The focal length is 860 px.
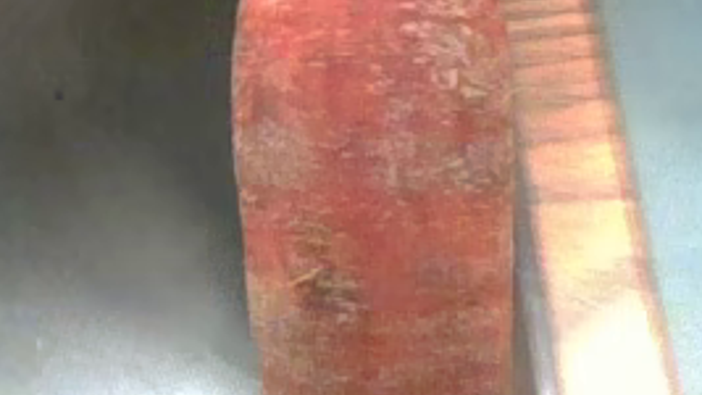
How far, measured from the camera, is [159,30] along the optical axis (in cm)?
17.7

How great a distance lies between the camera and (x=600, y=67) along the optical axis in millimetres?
198

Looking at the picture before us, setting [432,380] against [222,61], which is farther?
[222,61]

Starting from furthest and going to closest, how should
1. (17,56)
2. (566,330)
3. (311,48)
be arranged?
(566,330) → (17,56) → (311,48)

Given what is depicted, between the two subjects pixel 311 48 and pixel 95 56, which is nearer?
pixel 311 48

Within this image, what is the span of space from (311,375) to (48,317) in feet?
0.35

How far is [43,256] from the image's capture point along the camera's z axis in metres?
0.17

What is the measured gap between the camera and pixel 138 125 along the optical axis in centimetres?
17.6

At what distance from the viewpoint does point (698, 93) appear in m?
0.17

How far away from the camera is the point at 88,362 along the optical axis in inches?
6.84

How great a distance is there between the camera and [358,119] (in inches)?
2.95

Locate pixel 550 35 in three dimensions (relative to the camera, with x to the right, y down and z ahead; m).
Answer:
(0.046, -0.037, 0.195)

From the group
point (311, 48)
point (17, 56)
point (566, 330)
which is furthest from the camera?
point (566, 330)

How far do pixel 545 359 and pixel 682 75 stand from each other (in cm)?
6.6

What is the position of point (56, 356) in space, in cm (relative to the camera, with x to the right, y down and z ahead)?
(-5.9, 3.2, 17.3)

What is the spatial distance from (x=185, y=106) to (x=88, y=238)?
0.03 metres

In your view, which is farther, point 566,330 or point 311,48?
point 566,330

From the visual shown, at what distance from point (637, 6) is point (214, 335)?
11.3 centimetres

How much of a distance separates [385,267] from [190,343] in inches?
4.31

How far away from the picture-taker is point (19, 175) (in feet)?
0.56

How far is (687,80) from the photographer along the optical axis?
0.561 feet

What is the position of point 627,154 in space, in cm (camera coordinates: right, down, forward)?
(6.5, -1.0, 19.8)

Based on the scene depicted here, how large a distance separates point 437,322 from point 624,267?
134 millimetres
